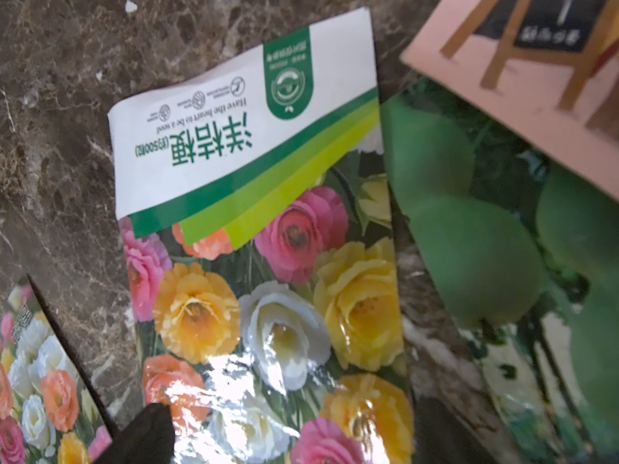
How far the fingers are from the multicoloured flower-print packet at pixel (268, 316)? approx. 3 cm
